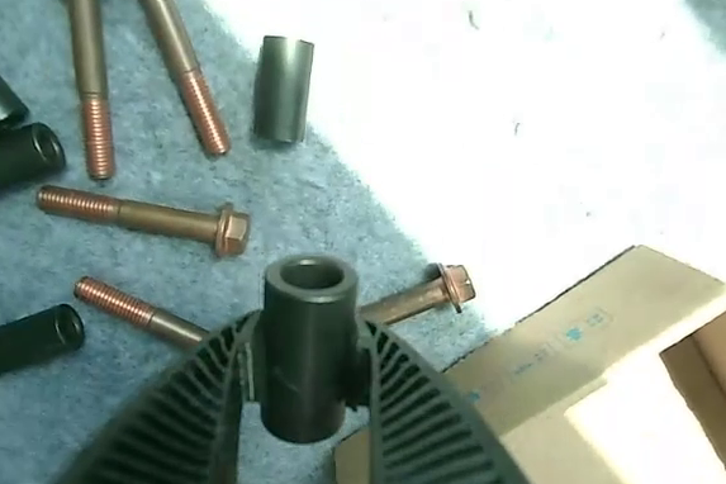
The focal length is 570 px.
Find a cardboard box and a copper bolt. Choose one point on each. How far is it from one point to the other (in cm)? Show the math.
Cardboard box: at (631, 335), depth ~ 18.8 cm
Copper bolt: at (226, 229), depth ~ 20.2 cm
Difference in the image plane ~ 14.0 cm
Depth difference = 20.2 - 18.8 = 1.4 cm
Straight-line distance = sqrt(difference in the image plane**2 + depth difference**2) = sqrt(14.0**2 + 1.4**2) = 14.1 cm
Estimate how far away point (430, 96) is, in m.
0.210
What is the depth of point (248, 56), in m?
0.202
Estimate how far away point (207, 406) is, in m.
0.095
